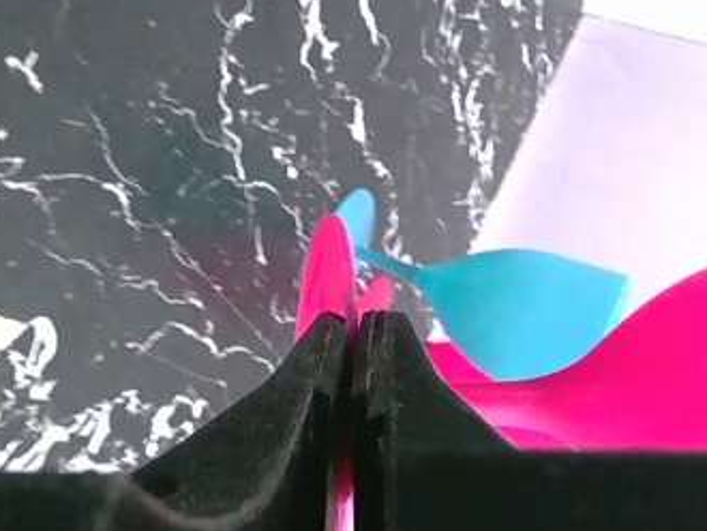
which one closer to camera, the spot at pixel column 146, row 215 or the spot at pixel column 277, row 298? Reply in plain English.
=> The spot at pixel column 146, row 215, I think.
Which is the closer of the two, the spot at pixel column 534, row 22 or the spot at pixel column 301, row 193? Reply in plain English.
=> The spot at pixel column 301, row 193 sits closer.
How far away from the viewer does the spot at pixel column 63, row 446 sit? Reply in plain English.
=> The spot at pixel column 63, row 446 sits about 33.1 cm away.
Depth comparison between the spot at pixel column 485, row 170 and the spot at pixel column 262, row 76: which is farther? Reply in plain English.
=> the spot at pixel column 485, row 170
